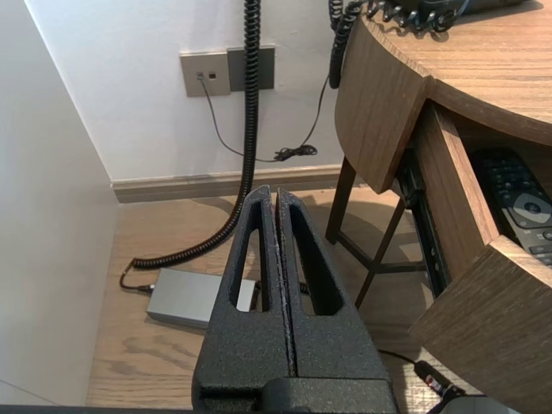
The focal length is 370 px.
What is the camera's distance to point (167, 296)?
0.69 m

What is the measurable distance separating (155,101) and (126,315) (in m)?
0.42

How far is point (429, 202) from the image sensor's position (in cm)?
34.2

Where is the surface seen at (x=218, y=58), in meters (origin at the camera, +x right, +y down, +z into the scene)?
(-0.101, -0.255, 0.640)

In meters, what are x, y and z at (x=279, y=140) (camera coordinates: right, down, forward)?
(0.004, -0.145, 0.821)

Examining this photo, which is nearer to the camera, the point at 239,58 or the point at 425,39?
the point at 425,39

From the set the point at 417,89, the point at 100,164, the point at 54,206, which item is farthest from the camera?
the point at 100,164

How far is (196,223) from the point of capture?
0.86 m

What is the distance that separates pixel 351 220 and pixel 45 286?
0.65m

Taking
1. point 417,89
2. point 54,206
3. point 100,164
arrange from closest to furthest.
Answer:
point 417,89
point 54,206
point 100,164

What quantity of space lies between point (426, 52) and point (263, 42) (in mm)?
370

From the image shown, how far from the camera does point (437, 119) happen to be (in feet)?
1.06

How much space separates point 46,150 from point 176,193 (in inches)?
14.15

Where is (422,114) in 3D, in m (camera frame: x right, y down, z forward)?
(0.127, -0.081, 0.342)

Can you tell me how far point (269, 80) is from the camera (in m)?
0.70

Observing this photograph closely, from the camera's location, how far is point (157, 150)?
0.79 m

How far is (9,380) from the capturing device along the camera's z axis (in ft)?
1.40

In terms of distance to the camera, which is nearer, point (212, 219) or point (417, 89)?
point (417, 89)

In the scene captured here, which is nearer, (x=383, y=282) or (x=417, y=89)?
(x=417, y=89)

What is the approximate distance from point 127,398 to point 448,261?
0.58 m

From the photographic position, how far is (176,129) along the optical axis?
29.76 inches

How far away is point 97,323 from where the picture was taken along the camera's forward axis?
0.70m

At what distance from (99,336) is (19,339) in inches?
9.54
